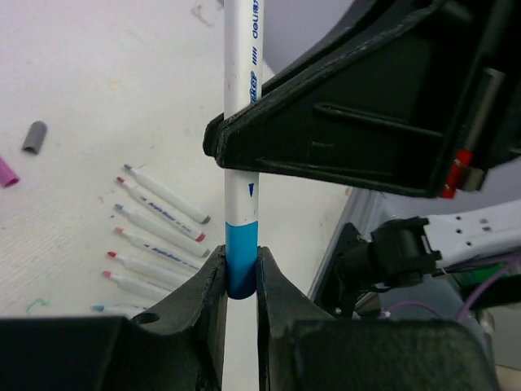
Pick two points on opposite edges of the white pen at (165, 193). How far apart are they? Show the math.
True span ~ 11.2 cm
Opposite edges: (124, 166), (207, 221)
Span in the image = sqrt((207 - 124)**2 + (221 - 166)**2) = 100 px
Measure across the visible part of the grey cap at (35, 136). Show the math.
True span ~ 3.1 cm
Opposite edges: (29, 152), (41, 121)
Span in the image = sqrt((41 - 29)**2 + (152 - 121)**2) = 33 px
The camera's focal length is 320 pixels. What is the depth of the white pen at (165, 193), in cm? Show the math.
Distance = focal length * true span / span in the image = 320 * 11.2 / 100 = 35.8 cm
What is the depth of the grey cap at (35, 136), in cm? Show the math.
Distance = focal length * true span / span in the image = 320 * 3.1 / 33 = 30.1 cm
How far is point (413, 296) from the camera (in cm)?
65.3
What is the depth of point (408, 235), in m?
0.43
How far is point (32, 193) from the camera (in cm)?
27.2
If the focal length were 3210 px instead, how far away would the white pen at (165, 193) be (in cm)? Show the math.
Distance = focal length * true span / span in the image = 3210 * 11.2 / 100 = 359.5 cm
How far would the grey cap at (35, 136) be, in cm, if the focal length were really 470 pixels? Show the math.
Distance = focal length * true span / span in the image = 470 * 3.1 / 33 = 44.2 cm
